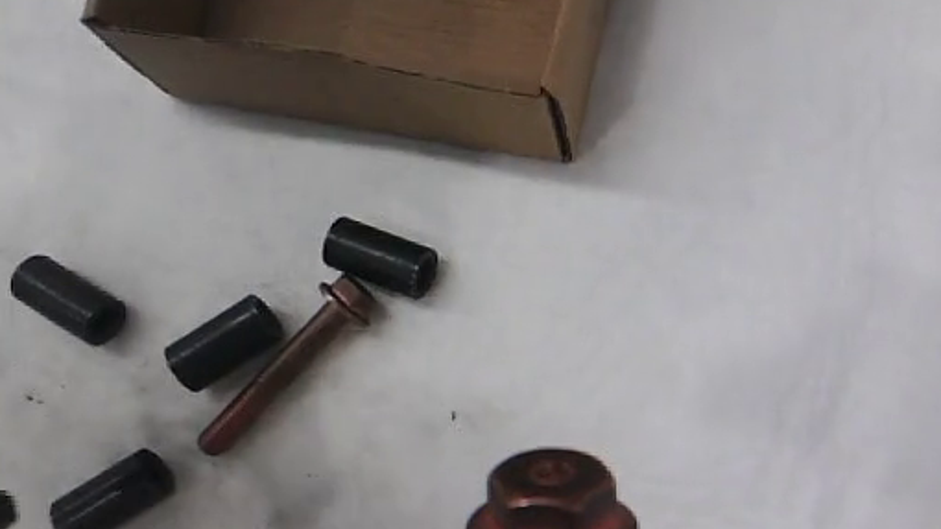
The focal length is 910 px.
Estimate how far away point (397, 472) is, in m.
0.286
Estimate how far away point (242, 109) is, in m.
0.310
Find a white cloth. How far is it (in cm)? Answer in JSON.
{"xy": [869, 316], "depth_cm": 27.8}
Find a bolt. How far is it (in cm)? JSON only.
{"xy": [552, 507], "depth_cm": 9.9}
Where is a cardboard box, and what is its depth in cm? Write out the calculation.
Pixel: (316, 65)
Opposite edges: (117, 54), (598, 54)
Size in pixels = 598 - 117 = 481 px
Real size ~ 14.9 cm
Distance from the camera = focal length * real size / size in pixels = 910 * 14.9 / 481 = 28.2 cm
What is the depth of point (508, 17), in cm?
30.3
